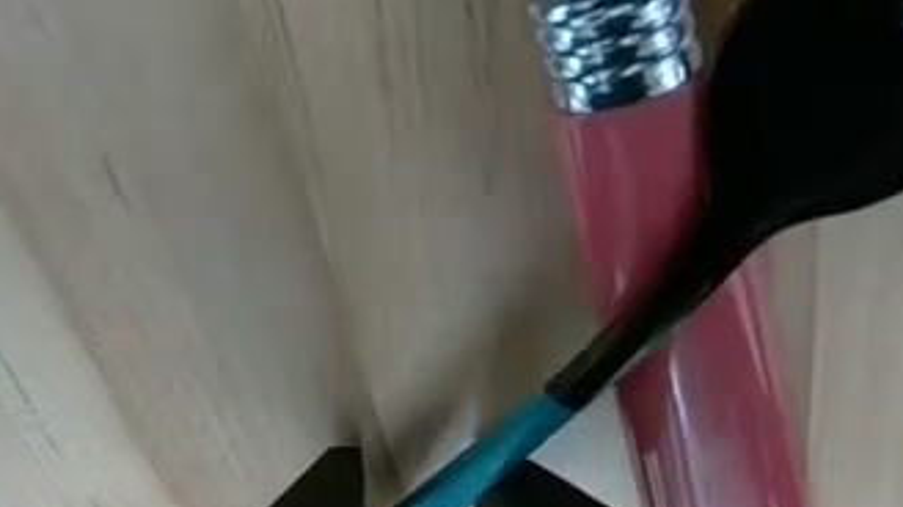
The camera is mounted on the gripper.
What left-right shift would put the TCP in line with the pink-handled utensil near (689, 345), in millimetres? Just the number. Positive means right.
25

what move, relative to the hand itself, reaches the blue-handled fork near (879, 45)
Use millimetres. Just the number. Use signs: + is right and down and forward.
33, -52, -23

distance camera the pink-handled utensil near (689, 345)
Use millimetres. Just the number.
89

